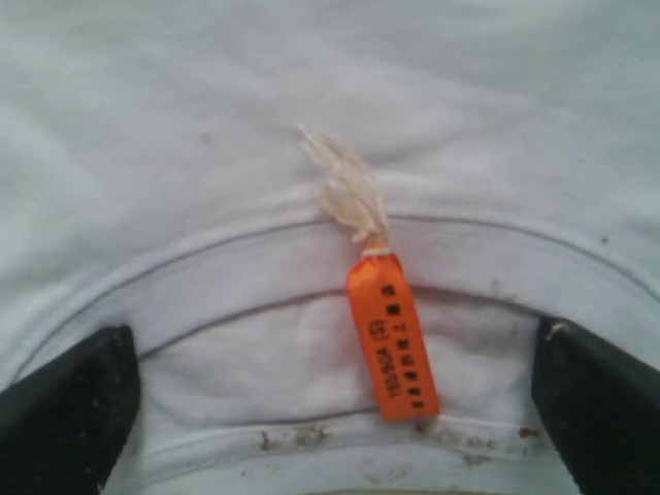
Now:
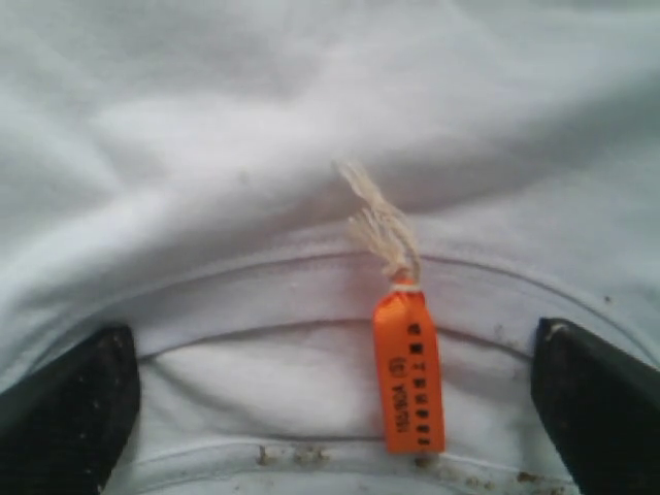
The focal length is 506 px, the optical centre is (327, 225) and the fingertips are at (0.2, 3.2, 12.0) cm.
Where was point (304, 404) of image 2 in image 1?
[301, 383]
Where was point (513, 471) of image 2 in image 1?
[514, 428]
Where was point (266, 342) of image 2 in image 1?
[260, 322]
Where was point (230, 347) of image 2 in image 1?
[225, 330]
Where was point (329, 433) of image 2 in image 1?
[329, 411]
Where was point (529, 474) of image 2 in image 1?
[531, 429]
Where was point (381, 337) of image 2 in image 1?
[356, 303]
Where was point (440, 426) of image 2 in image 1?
[432, 387]
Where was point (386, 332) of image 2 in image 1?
[360, 297]
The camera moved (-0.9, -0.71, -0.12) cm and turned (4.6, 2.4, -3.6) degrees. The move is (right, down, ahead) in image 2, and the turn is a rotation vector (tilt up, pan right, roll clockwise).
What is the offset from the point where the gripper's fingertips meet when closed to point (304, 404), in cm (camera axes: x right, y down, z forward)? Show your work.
Match in image 1: (301, 383)
Lens distortion: small
Without the rotation = (301, 383) rotated by (-4.6, -2.4, 3.6) degrees = (267, 427)
Parallax in x = 267 - 304 = -37 px
Pixels from centre = 267 - 327 = -60 px
Depth = (focal length × move right - pixels from centre × move ahead) / parallax = (506 × (-0.9) - (-60) × (-0.12)) / (-37) = (-455.4 - 7.2) / (-37) = -462.6 / (-37) = 12.5 cm
Right of the camera = (x - centre x) × depth / focal length = (304 - 327) × 12.5 / 506 = -0.6 cm
Down from the camera = (y - centre y) × depth / focal length = (404 - 225) × 12.5 / 506 = 4.4 cm
From the fingertips = (right, down, depth) - fingertips = (-0.6, 4.4, 12.5) - (0.2, 3.2, 12.0) = (-0.8, 1.2, 0.5) cm
Would the fingertips close on that exact spot? maybe
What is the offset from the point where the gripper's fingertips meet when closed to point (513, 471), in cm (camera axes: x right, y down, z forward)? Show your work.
Match in image 1: (514, 428)
Lens distortion: small
Without the rotation = (514, 428) rotated by (-4.6, -2.4, 3.6) degrees = (482, 485)
Parallax in x = 482 - 513 = -31 px
Pixels from centre = 482 - 327 = 155 px
Depth = (focal length × move right - pixels from centre × move ahead) / parallax = (506 × (-0.9) - 155 × (-0.12)) / (-31) = (-455.4 - (-18.6)) / (-31) = -436.8 / (-31) = 14.1 cm
Right of the camera = (x - centre x) × depth / focal length = (513 - 327) × 14.1 / 506 = 5.2 cm
Down from the camera = (y - centre y) × depth / focal length = (471 - 225) × 14.1 / 506 = 6.9 cm
From the fingertips = (right, down, depth) - fingertips = (5.2, 6.9, 14.1) - (0.2, 3.2, 12.0) = (5.0, 3.7, 2.1) cm
Would the fingertips close on that exact spot? no
